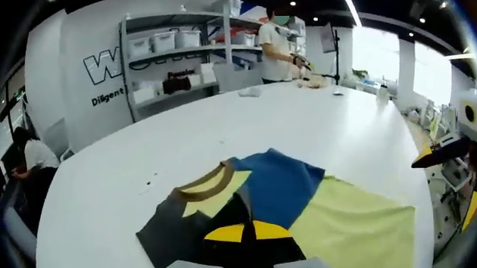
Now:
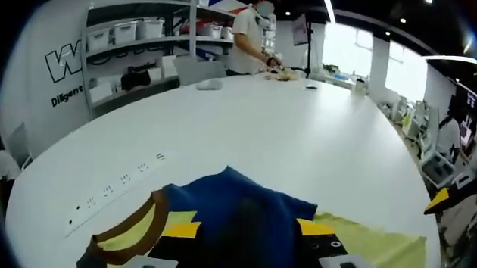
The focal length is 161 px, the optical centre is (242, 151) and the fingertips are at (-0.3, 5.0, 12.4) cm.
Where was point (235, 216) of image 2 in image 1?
[275, 173]
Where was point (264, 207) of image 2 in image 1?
[292, 168]
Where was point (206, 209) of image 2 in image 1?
[257, 171]
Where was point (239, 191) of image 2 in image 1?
[278, 161]
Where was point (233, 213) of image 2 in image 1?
[274, 173]
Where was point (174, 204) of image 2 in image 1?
[237, 167]
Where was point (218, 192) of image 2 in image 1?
[265, 162]
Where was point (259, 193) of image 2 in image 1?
[290, 162]
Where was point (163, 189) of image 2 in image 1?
[228, 160]
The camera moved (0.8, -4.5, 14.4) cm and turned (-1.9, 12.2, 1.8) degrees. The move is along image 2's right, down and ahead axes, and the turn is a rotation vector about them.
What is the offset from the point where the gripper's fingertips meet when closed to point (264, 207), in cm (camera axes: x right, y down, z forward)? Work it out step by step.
In image 1: (292, 168)
Lens distortion: small
Corrected for the turn = (292, 168) rotated by (1.9, -12.2, -1.8) degrees = (257, 161)
Disparity in y = 161 - 207 = -46 px
Pixels from centre = 161 - 151 = 10 px
Depth = (focal length * move down - pixels from centre * move ahead) / disparity = (161 * (-4.5) - 10 * 14.4) / (-46) = (-724.5 - 144) / (-46) = -868.5 / (-46) = 18.9 cm
Right of the camera ~ 2.7 cm
Down from the camera ~ 6.8 cm
From the fingertips = (right, down, depth) - fingertips = (2.7, 6.8, 18.9) - (-0.3, 5.0, 12.4) = (3.0, 1.8, 6.5) cm
Between the fingers? no
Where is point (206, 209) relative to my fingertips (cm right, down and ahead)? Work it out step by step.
In image 1: (257, 171)
Lens distortion: too large to triangulate
Depth by eye ~ 18.6 cm
Right of the camera ~ -4.5 cm
Down from the camera ~ 7.1 cm
From the fingertips = (right, down, depth) - fingertips = (-4.5, 7.1, 18.6) - (-0.3, 5.0, 12.4) = (-4.2, 2.1, 6.2) cm
Between the fingers? no
